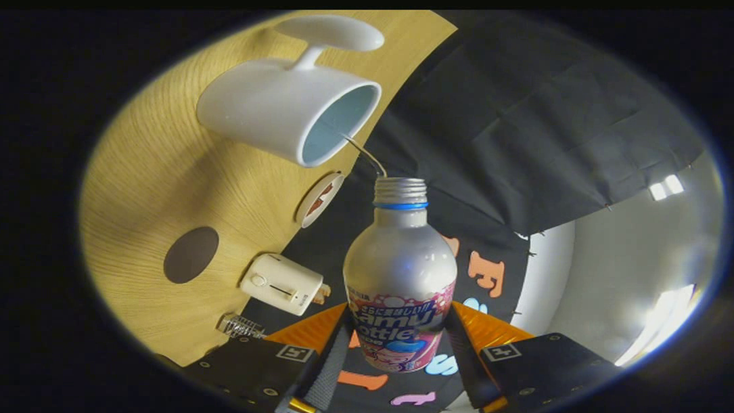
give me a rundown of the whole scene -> A gripper with orange and black fingers holds a metal bottle in front of a wide-angle camera. A wood-grain table with a white cup, a dark round patch and a small toaster-like item is on the left. Black fabric covers much of the rest, with colourful letter shapes lying on it.
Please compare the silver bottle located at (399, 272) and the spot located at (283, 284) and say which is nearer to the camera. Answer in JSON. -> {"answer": "silver bottle"}
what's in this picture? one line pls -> A fisheye view of a robot-style gripper holding an open bottle near a cup on a wooden table, with black cloth and foam-like letters behind.
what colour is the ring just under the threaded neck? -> The ring under the threads is blue.
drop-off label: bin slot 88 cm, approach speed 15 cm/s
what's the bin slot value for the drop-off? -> 88 cm
